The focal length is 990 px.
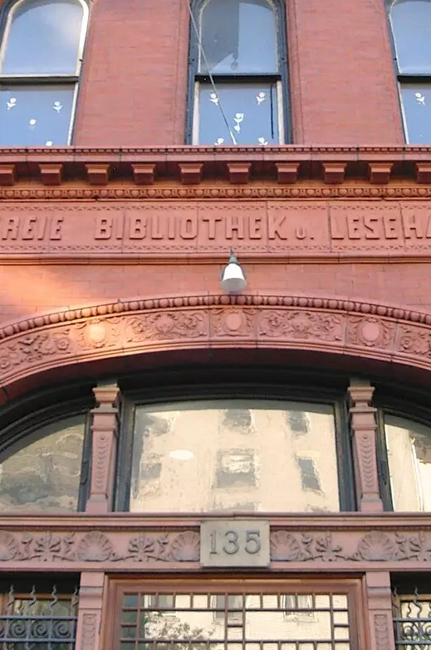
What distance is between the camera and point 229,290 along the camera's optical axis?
8539 mm

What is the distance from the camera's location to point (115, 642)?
25.1 ft

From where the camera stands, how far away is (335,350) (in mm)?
8343

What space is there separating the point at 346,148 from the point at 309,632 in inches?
165

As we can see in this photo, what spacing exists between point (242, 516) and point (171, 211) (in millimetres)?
2893

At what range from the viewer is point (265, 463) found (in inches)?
337

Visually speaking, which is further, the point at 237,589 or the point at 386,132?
the point at 386,132

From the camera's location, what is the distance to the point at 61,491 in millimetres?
8505

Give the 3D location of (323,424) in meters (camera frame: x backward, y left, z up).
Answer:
(-8.75, -0.95, -0.86)

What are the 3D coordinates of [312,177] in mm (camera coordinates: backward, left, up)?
(-9157, -905, 1373)

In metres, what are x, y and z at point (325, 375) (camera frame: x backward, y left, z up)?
(-8.78, -0.97, -0.44)

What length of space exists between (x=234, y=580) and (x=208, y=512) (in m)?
0.55

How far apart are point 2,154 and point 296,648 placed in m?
4.97

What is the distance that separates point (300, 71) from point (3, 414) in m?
4.54

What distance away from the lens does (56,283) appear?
8781mm

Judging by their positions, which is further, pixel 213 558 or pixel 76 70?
pixel 76 70

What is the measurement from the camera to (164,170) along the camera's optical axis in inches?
359

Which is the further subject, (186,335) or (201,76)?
(201,76)

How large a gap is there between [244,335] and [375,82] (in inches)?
129

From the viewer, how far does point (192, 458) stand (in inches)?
338

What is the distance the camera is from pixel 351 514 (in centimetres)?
784
